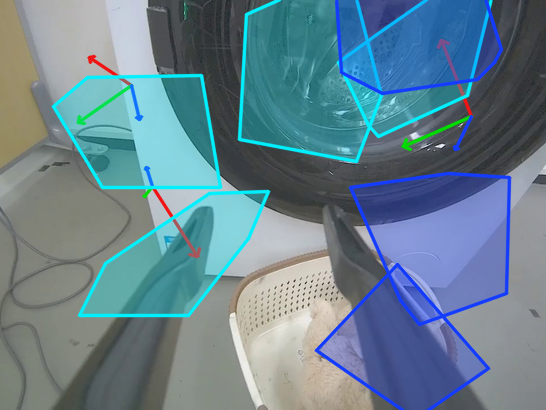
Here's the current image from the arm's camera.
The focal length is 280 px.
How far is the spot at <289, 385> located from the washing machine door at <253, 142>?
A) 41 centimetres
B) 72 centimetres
A
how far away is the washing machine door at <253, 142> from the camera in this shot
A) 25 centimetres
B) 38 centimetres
B
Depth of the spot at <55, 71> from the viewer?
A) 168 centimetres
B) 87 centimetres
B
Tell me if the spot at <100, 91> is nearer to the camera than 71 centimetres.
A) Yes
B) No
B
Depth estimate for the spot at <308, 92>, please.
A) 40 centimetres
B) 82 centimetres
A
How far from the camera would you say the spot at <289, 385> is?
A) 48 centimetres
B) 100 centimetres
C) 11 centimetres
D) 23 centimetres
A
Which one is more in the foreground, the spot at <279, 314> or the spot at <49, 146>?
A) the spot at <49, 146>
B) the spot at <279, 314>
B
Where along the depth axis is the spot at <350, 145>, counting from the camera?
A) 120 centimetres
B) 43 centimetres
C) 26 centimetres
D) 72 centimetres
B
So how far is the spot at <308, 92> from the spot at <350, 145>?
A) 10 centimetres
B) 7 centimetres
A
